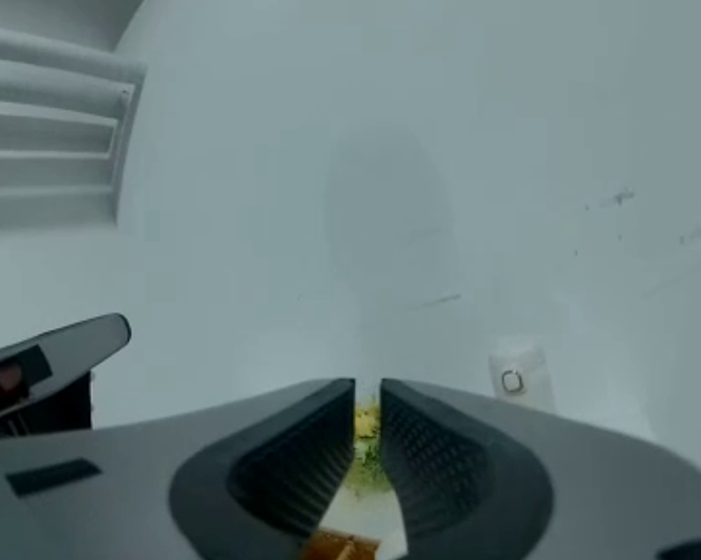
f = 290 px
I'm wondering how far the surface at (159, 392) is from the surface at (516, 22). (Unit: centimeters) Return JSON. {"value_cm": 166.1}
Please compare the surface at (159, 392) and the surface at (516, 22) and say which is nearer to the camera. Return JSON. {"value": "surface at (516, 22)"}
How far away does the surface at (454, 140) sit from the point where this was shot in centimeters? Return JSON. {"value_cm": 35.9}
